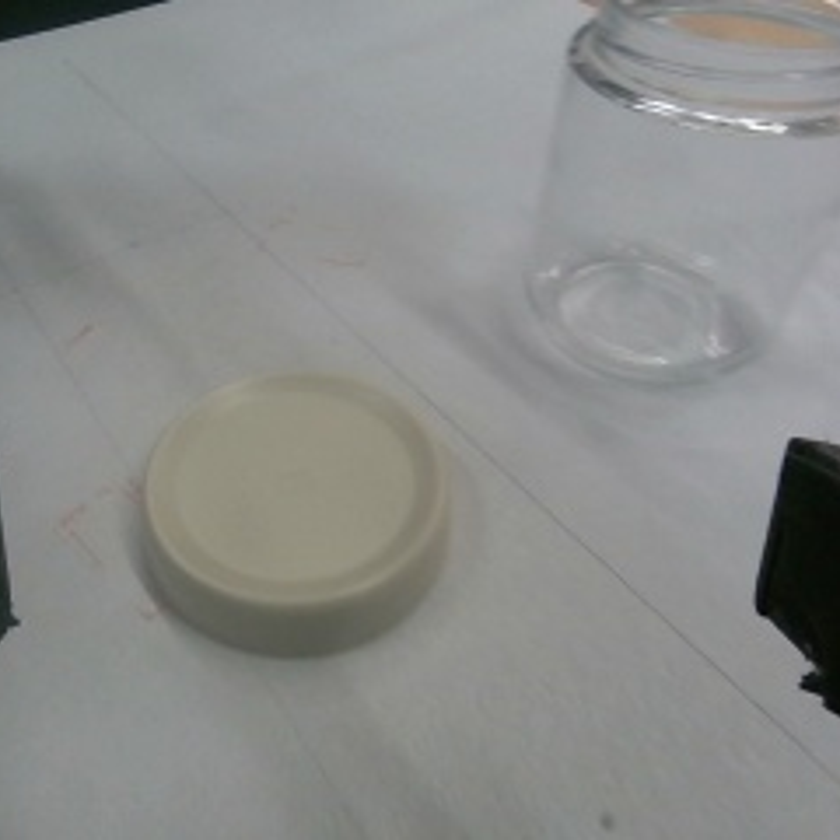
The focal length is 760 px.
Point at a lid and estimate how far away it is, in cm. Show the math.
Position in the image: (299, 509)
Endpoints: (145, 514), (449, 514)
Size in the image = 449 - 145 = 304 px
True size ~ 7.9 cm
Distance from the camera = focal length * true size / size in the image = 760 * 7.9 / 304 = 19.8 cm
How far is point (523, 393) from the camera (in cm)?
24.9
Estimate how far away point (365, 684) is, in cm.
18.4
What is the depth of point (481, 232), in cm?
31.4
